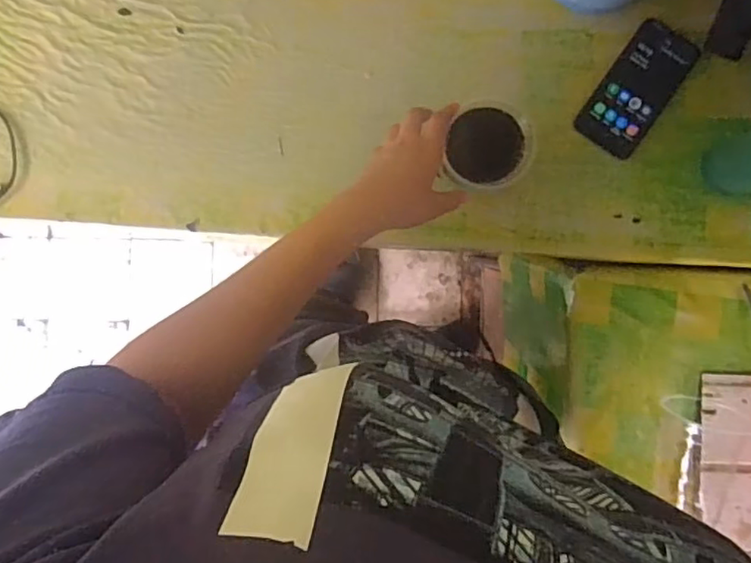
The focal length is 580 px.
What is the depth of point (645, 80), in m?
0.647
